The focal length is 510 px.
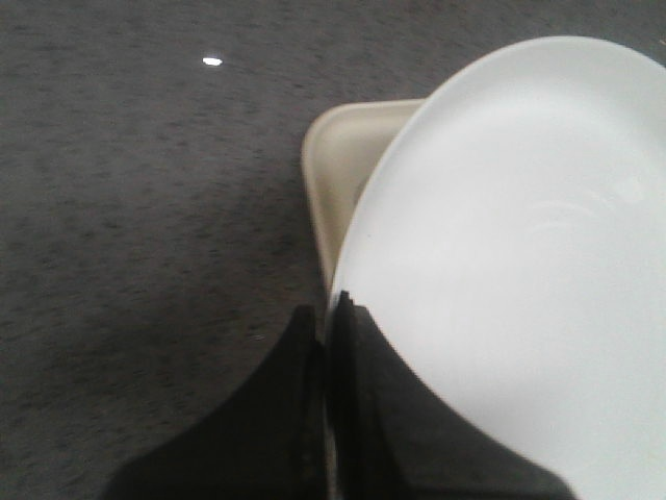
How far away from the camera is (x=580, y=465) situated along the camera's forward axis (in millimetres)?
166

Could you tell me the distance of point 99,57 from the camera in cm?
26.0

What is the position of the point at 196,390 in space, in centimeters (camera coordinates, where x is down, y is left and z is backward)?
(7.2, 6.1, -22.6)

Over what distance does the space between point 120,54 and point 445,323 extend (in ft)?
0.709

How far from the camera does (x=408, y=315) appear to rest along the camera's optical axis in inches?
5.87

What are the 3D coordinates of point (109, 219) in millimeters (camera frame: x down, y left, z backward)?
(-4, 104, -237)

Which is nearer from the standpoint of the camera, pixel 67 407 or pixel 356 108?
pixel 67 407

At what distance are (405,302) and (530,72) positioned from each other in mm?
79

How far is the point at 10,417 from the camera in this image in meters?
0.203

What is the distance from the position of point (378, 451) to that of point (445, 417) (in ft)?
0.039

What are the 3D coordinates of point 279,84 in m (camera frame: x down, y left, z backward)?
(-0.080, 0.031, -0.287)

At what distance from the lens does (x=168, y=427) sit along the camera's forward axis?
0.716ft

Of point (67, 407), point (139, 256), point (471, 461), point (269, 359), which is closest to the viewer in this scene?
point (471, 461)

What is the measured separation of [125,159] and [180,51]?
0.229ft

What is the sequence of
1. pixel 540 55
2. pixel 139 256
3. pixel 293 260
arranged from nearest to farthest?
pixel 540 55
pixel 139 256
pixel 293 260

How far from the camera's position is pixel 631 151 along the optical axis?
0.577ft

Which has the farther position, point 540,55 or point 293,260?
point 293,260

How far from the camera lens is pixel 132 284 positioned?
23.2 cm

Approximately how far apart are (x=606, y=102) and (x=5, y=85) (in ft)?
0.840

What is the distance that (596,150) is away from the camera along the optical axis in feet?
0.565

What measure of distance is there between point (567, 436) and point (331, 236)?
138 millimetres

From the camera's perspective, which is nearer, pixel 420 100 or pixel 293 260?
pixel 293 260

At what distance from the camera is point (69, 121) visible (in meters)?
0.246
